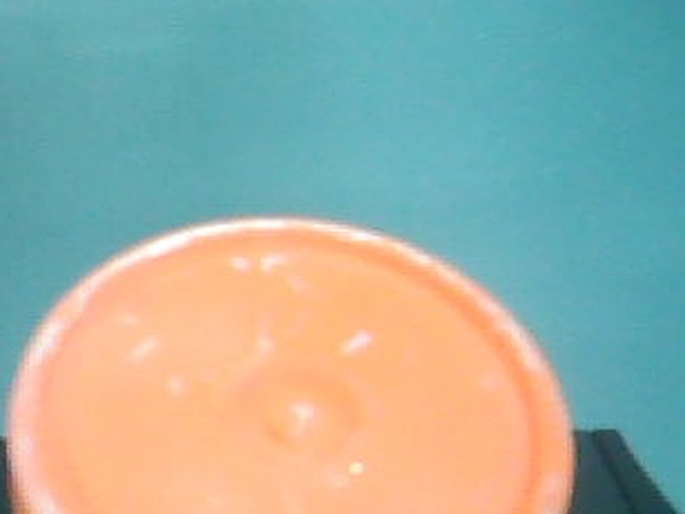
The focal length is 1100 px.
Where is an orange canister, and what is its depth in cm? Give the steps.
Position in the image: (290, 441)
Edges: (14, 496), (568, 496)
Size in the image = 568 - 14 = 554 px
Real size ≈ 4.9 cm
Depth = focal length · real size / size in the image = 1100 · 4.9 / 554 = 9.7 cm
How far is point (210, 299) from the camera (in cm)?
11.4
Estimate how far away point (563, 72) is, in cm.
201.2
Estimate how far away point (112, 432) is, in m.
0.105
